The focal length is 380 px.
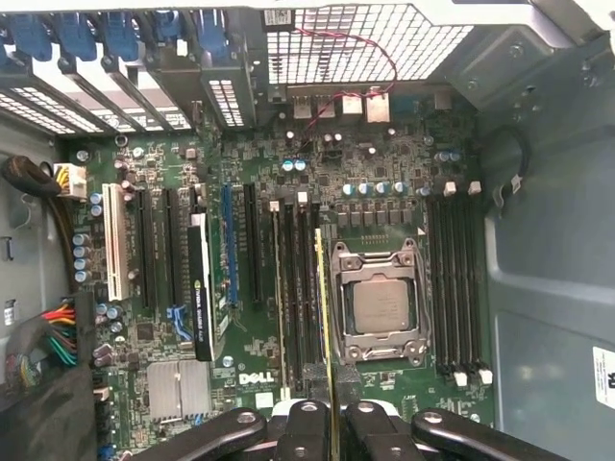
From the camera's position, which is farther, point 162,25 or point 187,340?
point 187,340

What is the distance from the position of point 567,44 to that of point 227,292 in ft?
0.78

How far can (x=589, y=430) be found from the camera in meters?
0.21

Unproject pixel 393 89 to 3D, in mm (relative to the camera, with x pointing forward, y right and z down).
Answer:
(279, 64, -108)

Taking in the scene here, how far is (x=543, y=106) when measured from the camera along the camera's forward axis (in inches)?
9.21

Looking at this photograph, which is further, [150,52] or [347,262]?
[347,262]

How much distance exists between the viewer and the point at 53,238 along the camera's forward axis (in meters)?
0.27

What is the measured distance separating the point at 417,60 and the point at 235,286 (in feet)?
0.66

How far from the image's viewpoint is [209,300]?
22.6 centimetres

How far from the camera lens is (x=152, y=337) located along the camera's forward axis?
290mm

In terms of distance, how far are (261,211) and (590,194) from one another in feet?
0.69

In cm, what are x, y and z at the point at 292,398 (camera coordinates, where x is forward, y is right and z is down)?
(29.4, -1.0, 12.6)

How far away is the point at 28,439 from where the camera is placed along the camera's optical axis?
199 mm

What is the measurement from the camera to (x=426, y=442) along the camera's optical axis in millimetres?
102

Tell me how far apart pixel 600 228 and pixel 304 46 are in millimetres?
187

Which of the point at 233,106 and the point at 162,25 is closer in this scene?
the point at 162,25

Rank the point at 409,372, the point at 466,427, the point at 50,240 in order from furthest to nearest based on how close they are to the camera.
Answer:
the point at 409,372
the point at 50,240
the point at 466,427

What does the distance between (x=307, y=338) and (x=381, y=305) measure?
0.204 feet

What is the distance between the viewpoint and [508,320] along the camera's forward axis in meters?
0.29

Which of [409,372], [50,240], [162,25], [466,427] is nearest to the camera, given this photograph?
[466,427]

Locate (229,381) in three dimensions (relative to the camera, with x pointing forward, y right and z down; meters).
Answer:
(0.295, -0.060, 0.113)

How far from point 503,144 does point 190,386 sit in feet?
0.96

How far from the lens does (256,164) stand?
0.30m
